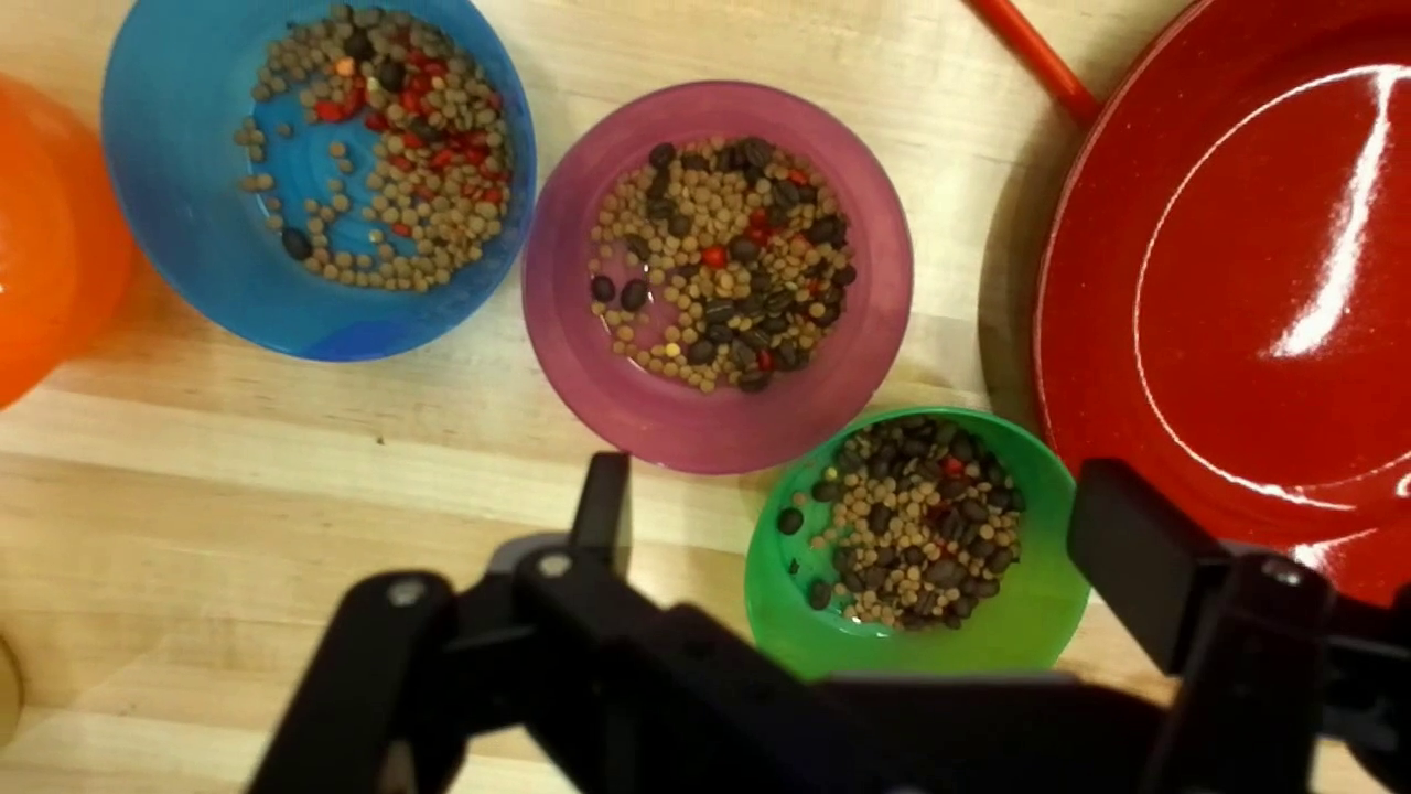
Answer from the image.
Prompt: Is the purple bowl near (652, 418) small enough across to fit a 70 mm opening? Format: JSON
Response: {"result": false}

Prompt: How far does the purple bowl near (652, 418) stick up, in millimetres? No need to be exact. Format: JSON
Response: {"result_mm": 41}

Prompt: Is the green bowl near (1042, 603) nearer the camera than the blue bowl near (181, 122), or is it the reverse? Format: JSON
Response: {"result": "blue bowl"}

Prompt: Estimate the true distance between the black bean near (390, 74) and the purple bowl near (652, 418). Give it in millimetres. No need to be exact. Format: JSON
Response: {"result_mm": 140}

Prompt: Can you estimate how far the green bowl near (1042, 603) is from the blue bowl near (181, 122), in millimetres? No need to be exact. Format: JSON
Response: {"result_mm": 328}

